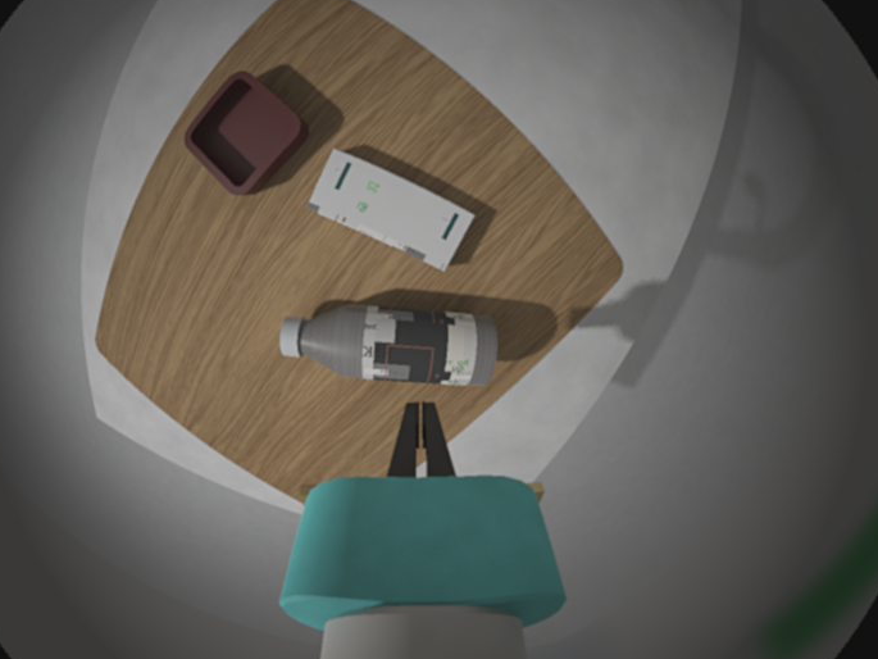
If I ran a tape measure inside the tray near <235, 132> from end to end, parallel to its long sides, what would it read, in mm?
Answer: 68
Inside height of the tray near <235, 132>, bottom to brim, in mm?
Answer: 17
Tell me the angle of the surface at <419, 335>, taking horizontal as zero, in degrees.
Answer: 41
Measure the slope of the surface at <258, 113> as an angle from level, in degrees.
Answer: 0
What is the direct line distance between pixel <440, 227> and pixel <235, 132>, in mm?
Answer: 176
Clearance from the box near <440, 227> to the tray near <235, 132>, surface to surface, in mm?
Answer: 27
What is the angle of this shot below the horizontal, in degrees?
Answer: 67
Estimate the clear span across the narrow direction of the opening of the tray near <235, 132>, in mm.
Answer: 60
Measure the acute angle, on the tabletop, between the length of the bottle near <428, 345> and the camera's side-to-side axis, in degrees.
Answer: 8
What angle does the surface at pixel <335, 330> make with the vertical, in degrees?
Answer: 44
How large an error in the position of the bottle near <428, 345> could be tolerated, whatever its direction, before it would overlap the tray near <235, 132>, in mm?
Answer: 96
